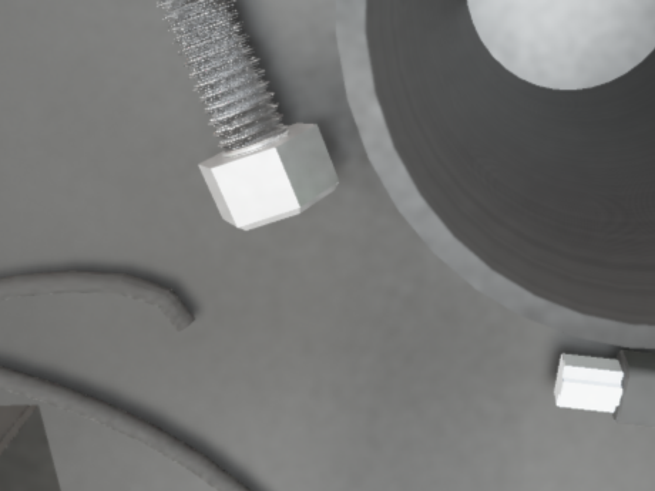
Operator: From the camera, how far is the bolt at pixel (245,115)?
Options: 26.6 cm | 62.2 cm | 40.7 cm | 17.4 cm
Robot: 17.4 cm
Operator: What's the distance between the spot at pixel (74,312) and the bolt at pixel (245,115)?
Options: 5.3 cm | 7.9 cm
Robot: 7.9 cm
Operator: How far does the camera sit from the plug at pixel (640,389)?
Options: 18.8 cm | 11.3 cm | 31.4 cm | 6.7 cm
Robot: 18.8 cm
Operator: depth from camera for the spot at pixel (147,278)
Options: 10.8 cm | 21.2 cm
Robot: 21.2 cm
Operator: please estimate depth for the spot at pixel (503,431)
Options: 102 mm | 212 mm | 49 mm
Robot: 212 mm
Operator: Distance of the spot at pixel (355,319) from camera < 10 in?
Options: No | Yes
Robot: Yes
